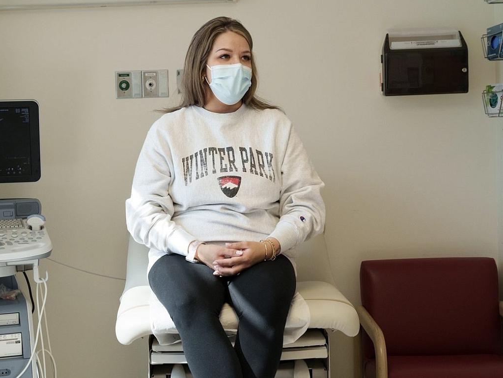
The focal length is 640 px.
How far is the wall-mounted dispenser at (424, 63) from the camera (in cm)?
261.3
